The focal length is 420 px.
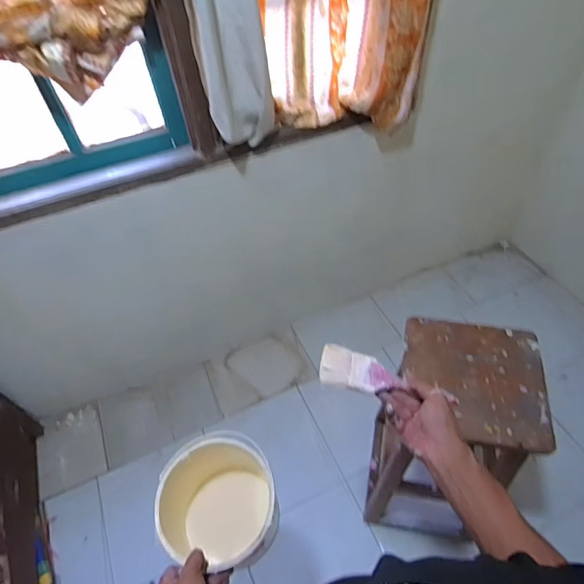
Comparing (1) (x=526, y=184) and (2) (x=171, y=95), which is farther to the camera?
(1) (x=526, y=184)

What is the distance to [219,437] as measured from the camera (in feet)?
2.20

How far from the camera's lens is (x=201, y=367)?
1.63 metres

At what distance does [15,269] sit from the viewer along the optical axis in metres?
1.24

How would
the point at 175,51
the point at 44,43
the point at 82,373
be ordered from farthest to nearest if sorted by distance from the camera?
the point at 82,373
the point at 175,51
the point at 44,43

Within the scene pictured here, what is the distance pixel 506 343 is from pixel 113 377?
1292mm

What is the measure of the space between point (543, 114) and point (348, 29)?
32.26 inches

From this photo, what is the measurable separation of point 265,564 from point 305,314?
2.701ft

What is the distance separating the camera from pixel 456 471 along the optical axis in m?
0.51

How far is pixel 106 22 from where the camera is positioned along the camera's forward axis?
83.1 cm

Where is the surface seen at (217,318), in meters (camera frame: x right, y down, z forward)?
(-0.285, 0.102, 1.608)

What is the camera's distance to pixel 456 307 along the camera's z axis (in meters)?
1.70

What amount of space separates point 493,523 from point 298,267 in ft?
3.85

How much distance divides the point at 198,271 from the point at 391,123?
0.82 m

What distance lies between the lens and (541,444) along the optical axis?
770 millimetres

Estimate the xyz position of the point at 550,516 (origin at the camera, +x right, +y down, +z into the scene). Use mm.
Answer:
(762, 663, 1242)

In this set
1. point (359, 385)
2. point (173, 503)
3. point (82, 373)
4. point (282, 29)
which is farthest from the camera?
point (82, 373)

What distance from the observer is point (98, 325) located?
147.2 cm

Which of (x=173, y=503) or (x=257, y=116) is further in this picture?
(x=173, y=503)

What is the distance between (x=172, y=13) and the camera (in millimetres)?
859

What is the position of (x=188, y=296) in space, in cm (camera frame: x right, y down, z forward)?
(-38.3, 1.5, 156.2)

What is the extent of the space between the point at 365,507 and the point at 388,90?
3.854 ft

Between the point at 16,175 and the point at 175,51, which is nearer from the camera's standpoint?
the point at 175,51
